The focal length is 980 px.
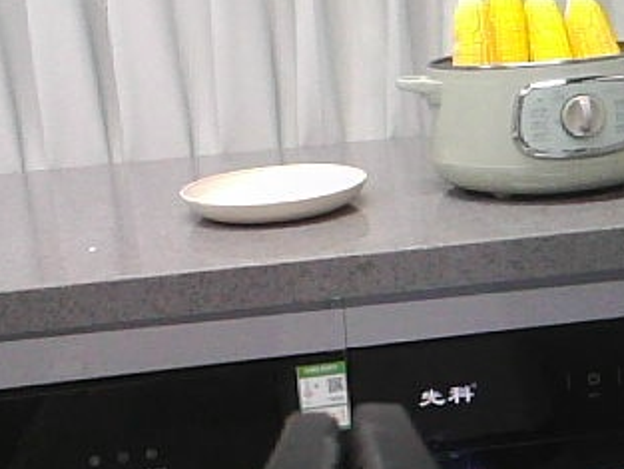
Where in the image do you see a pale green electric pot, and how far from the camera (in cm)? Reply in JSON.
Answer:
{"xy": [547, 124], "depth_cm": 91.1}

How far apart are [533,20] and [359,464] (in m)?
1.04

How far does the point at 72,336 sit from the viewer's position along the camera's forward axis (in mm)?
844

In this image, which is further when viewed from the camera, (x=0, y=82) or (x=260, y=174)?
(x=0, y=82)

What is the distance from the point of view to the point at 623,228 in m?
0.84

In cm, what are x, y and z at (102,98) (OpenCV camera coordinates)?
(-30.2, -19.6, 143.7)

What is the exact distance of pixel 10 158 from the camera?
1.44 meters

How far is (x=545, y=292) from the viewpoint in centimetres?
86.4

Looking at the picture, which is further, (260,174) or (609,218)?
(260,174)

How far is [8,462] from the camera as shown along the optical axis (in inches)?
34.15

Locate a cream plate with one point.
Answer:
[272,190]

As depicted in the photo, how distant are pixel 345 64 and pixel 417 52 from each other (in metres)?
0.10

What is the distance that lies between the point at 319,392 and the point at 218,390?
89 millimetres

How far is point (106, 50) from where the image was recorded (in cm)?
142.1

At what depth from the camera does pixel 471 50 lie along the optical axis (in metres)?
1.04

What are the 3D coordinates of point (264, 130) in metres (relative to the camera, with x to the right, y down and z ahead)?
(-0.070, -0.151, 1.445)

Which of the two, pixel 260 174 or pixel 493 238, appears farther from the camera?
pixel 260 174

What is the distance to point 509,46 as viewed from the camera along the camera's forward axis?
107.3 centimetres

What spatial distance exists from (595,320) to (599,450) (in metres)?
0.12
